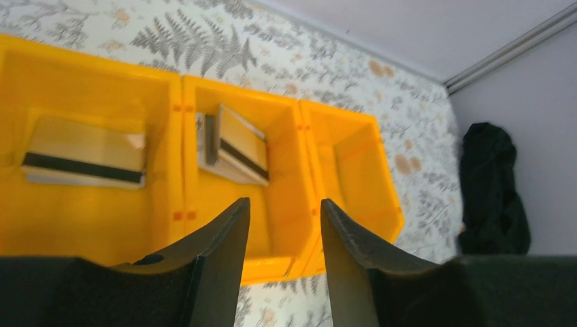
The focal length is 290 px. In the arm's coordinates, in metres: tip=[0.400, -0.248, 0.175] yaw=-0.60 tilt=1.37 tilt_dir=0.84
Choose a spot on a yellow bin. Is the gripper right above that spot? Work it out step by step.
Yellow bin: at (349, 167)
Spot straight below the gripper: (194, 251)
Error right in the picture ~ 0.182 m
Error up in the picture ~ 0.124 m
Picture right, in the arm's axes = (cos(yaw), sin(yaw)) = (cos(-0.60), sin(-0.60)) = (0.825, -0.565)
Picture up, in the arm's axes = (-sin(yaw), cos(yaw)) = (0.565, 0.825)
Move = error right * picture right + error up * picture up = 0.182 * (0.825, -0.565) + 0.124 * (0.565, 0.825) = (0.220, -0.001) m
Goal = tip + move = (0.400, -0.248) + (0.220, -0.001) = (0.620, -0.249) m
Distance to move = sqrt(0.220**2 + (-0.001)**2) = 0.220 m
Lined up (within 0.02 m)? 0.220 >= 0.02, so no
